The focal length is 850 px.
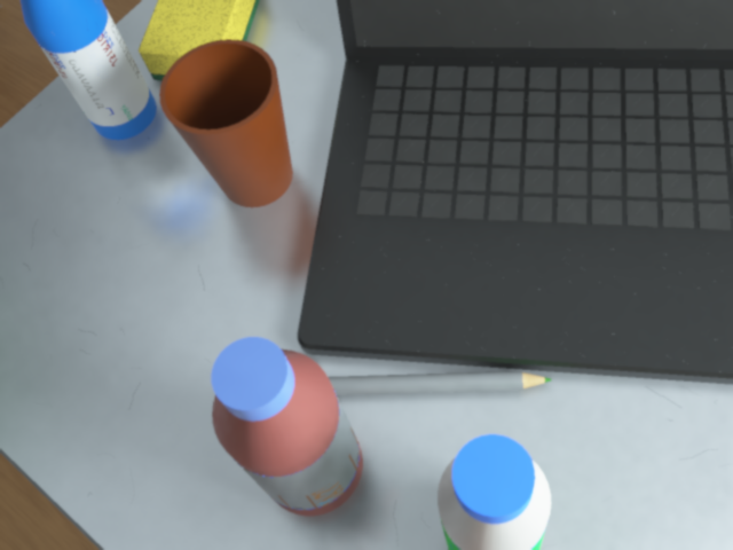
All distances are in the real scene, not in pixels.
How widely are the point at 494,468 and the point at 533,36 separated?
0.31 metres

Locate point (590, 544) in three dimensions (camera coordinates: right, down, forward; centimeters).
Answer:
(10.7, 12.9, 40.7)

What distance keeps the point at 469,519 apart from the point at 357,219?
21.8 cm

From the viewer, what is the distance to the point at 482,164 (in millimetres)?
501

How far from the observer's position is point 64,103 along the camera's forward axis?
0.58 meters

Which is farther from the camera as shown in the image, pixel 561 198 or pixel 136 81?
pixel 136 81

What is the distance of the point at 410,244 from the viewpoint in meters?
0.48

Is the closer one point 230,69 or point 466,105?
point 230,69

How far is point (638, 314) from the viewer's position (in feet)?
1.46

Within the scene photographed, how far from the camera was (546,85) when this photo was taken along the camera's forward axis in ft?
1.71

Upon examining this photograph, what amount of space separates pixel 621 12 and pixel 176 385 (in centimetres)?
33.3

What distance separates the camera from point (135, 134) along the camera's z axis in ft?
1.84

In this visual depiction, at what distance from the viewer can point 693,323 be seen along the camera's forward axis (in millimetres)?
439

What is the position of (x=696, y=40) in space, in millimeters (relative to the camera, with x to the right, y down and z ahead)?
(196, -139, 504)

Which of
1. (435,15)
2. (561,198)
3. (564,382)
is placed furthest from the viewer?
(435,15)

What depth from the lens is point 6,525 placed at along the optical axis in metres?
1.27

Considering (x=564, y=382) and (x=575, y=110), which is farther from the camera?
(x=575, y=110)

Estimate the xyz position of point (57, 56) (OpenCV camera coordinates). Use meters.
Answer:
(-0.178, -0.126, 0.491)

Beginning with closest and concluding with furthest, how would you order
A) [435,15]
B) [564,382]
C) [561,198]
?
[564,382] → [561,198] → [435,15]

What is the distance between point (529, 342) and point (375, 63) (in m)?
0.21

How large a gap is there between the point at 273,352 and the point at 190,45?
29.5 centimetres

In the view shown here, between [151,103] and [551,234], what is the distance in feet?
0.90

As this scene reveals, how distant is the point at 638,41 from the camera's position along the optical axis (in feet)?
1.68
